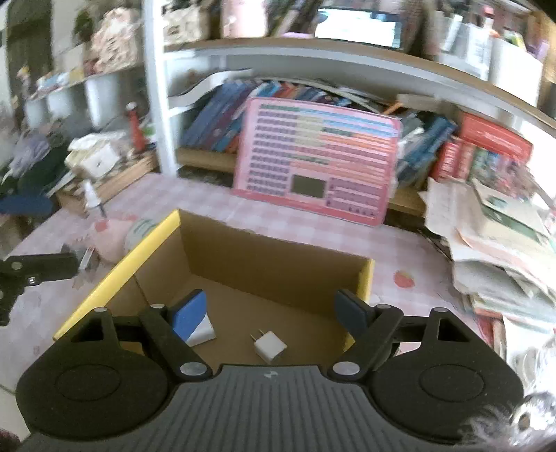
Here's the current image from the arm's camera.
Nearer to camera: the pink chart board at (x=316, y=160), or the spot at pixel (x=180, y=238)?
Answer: spot at pixel (x=180, y=238)
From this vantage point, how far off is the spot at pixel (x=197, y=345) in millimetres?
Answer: 290
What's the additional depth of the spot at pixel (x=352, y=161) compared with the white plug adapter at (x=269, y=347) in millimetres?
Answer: 199
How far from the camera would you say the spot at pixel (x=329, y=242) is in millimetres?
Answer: 447
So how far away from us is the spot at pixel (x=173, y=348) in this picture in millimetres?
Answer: 64
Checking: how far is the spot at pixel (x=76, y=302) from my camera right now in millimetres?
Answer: 318
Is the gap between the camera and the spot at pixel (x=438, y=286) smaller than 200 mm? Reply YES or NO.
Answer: NO
